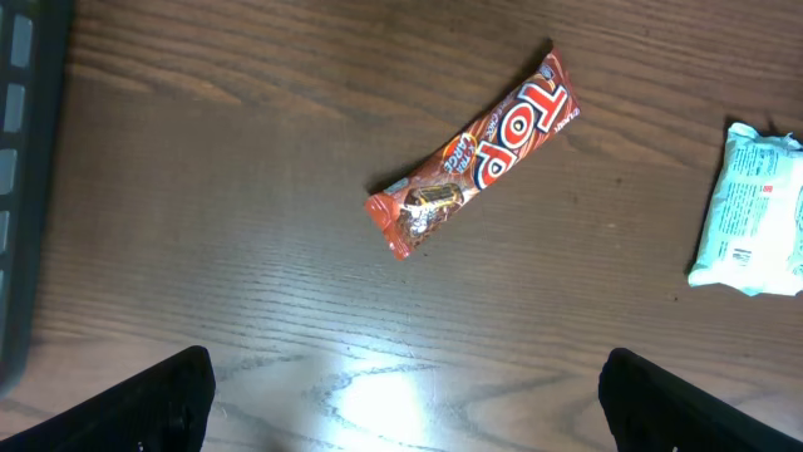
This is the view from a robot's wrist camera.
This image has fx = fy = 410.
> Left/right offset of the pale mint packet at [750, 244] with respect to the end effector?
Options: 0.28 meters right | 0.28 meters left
0.28 meters right
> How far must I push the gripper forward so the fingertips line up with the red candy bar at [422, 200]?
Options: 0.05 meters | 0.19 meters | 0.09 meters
0.19 meters
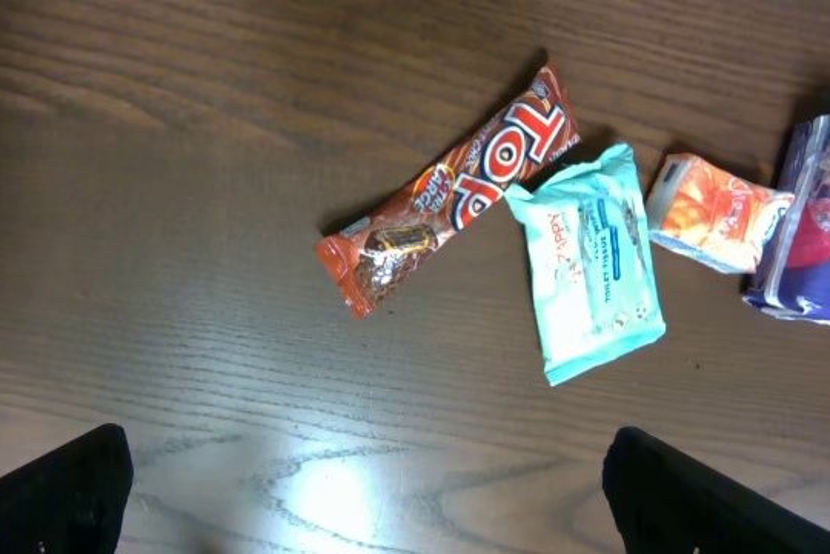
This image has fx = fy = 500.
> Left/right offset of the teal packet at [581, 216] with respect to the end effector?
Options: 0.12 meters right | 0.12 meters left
0.12 meters right
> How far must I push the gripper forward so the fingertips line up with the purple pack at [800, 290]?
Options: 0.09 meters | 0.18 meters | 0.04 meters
0.18 meters
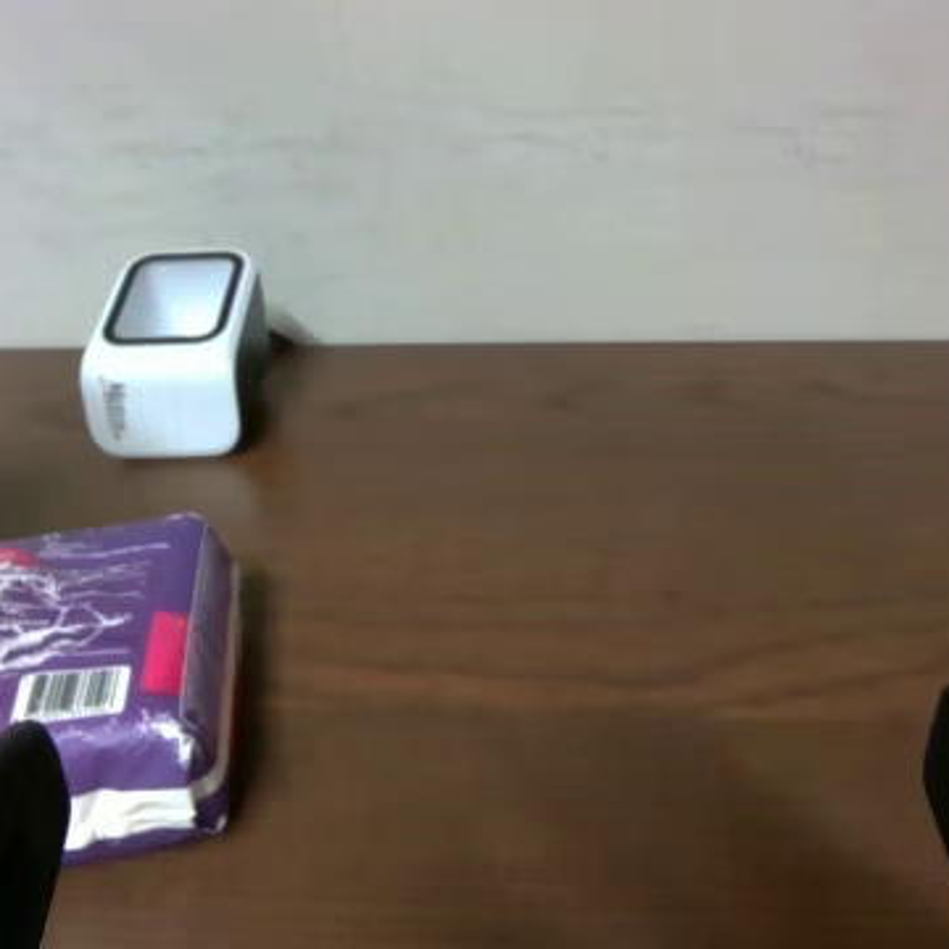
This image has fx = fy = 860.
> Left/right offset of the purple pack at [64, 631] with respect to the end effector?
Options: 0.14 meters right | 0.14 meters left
0.14 meters left
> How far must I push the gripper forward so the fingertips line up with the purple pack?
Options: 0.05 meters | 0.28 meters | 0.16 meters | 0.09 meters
0.16 meters
